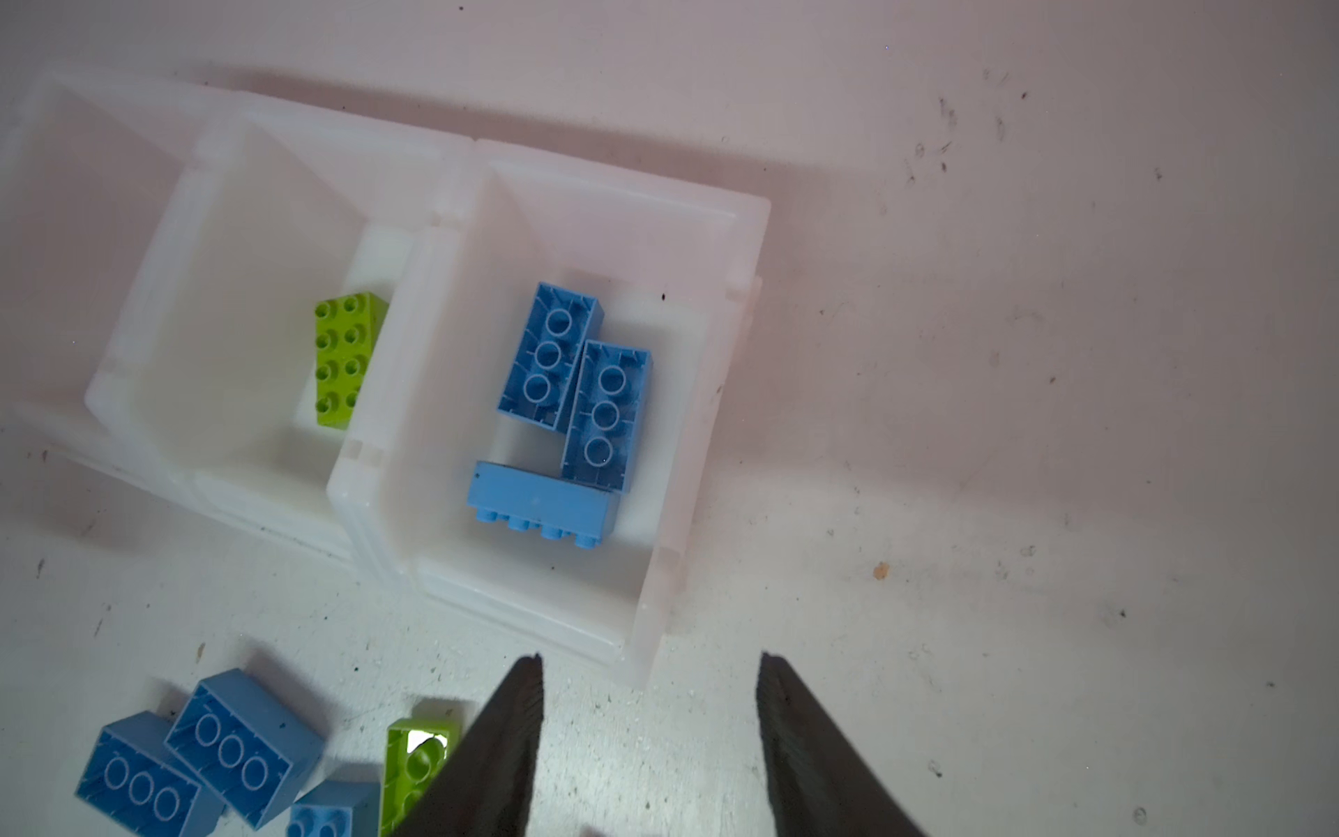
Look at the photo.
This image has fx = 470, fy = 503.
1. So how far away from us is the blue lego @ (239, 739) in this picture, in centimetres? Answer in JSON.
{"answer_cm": 22.2}
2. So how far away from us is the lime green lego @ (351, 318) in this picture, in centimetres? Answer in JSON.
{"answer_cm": 24.8}
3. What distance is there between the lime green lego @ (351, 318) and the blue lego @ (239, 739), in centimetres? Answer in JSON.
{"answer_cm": 19.7}
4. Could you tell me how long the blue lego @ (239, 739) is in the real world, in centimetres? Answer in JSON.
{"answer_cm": 7.0}
